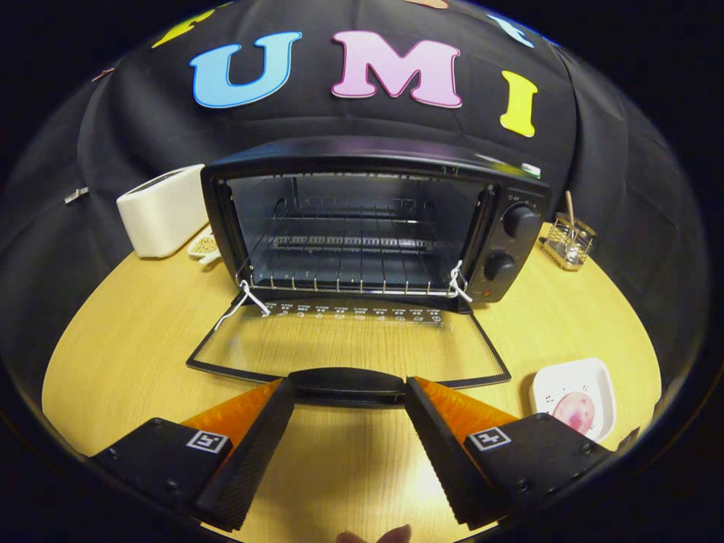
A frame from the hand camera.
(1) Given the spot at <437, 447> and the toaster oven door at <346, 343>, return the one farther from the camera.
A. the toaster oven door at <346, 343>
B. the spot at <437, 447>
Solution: A
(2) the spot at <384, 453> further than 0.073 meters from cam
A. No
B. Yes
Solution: B
